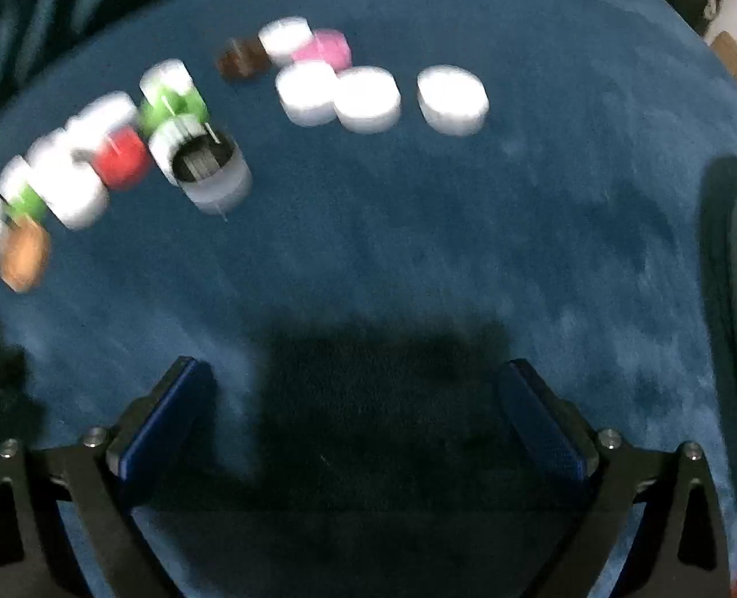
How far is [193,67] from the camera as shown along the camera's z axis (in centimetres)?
14.9

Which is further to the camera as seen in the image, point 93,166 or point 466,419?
point 93,166

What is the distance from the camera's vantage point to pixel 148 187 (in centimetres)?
11.8

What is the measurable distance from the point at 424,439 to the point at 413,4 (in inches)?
9.16

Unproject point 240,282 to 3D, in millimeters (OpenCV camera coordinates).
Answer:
(-40, -5, 103)

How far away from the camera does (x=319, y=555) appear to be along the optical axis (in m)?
0.080

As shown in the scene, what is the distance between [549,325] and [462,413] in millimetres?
37

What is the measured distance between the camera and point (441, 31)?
0.485ft

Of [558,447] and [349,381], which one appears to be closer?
[558,447]

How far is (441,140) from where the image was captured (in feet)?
0.389

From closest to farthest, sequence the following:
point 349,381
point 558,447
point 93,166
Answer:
point 558,447 < point 349,381 < point 93,166

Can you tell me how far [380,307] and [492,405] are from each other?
0.043 m

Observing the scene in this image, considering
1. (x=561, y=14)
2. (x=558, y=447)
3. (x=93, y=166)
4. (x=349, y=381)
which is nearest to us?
(x=558, y=447)

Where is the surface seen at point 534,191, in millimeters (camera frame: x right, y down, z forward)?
(59, -37, 110)

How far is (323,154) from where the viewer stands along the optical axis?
118 millimetres

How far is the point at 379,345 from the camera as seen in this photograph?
96 mm

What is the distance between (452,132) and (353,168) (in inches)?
1.64

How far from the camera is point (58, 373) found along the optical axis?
0.308 ft

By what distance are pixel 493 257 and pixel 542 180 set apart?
40 mm

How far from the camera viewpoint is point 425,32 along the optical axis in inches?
5.81

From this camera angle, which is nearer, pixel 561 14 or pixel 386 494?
pixel 386 494

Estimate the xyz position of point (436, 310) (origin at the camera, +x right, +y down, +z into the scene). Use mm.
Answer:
(19, 3, 99)

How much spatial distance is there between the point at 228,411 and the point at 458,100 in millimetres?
135
